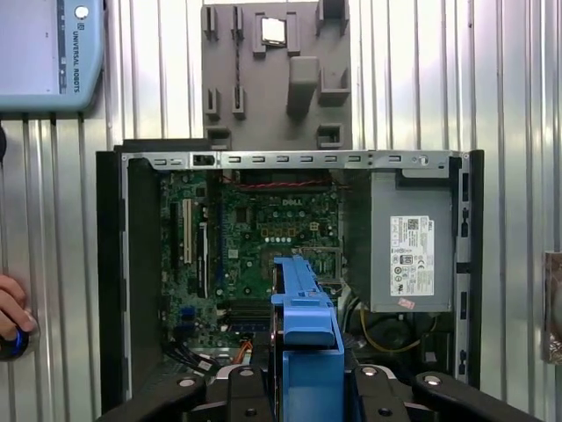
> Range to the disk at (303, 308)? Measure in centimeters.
13.4
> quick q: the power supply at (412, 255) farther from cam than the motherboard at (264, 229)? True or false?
false
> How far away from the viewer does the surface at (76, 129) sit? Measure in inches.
19.4
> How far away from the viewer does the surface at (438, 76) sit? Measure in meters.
0.492
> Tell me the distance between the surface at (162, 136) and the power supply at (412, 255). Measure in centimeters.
36.8
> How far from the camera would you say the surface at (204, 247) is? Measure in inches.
16.0
